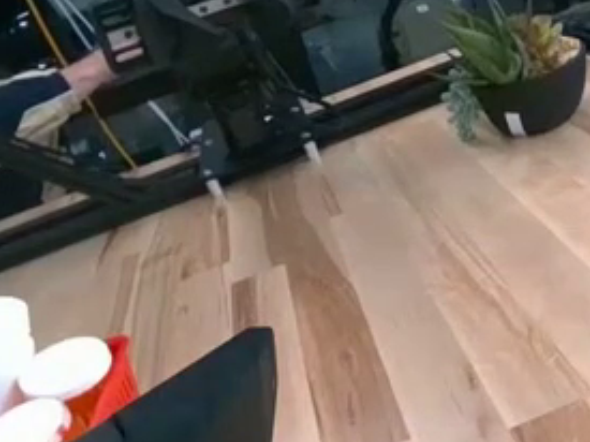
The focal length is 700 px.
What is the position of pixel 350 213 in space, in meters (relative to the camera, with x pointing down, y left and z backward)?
(-0.006, -0.048, -0.581)

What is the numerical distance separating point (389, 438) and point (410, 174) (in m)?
0.308

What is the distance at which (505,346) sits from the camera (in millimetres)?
364

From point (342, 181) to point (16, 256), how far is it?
364 mm

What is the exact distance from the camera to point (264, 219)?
0.632 m

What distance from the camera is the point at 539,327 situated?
1.204 ft

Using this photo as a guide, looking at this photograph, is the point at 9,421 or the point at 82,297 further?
the point at 82,297

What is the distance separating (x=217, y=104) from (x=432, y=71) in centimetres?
25.3

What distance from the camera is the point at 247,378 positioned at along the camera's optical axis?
3.51 inches

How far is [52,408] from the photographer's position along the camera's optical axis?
34.6 centimetres

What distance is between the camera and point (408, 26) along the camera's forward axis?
345.0cm

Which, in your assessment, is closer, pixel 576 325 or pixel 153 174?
pixel 576 325

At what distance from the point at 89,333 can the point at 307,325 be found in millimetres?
199

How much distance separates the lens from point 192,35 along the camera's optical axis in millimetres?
509

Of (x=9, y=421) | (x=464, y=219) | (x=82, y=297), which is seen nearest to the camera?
(x=9, y=421)

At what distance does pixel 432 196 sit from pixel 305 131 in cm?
22.0

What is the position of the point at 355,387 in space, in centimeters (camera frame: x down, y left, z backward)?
(9.2, -3.4, -38.4)

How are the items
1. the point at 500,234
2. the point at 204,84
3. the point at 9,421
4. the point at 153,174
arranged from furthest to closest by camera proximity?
the point at 153,174 → the point at 204,84 → the point at 500,234 → the point at 9,421

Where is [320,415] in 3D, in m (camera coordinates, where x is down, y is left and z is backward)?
(0.105, -0.015, -0.375)

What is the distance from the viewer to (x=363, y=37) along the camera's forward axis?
11.537 feet

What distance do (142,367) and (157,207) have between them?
0.979 feet

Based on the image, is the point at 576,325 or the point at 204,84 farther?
the point at 204,84

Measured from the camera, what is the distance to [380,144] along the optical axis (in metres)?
0.698
